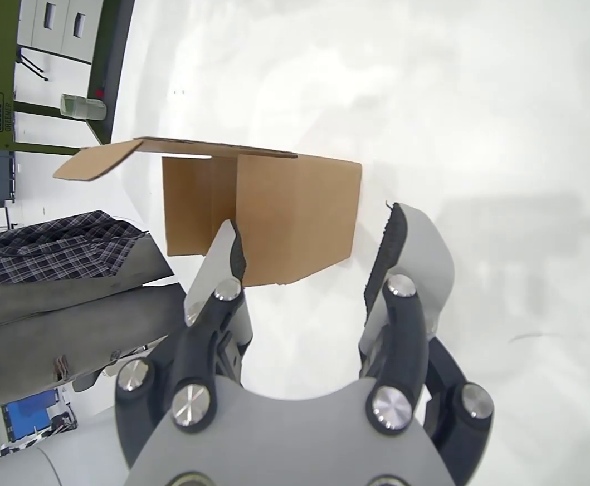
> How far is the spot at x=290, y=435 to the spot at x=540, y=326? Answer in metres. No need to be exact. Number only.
0.18
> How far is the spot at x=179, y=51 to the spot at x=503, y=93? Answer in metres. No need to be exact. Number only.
0.38
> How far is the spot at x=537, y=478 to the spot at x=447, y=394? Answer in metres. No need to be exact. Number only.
0.19
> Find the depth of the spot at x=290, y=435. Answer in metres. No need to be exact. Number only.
0.06
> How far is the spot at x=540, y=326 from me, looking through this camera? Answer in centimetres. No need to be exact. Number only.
15
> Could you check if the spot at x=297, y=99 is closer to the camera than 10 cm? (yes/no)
no
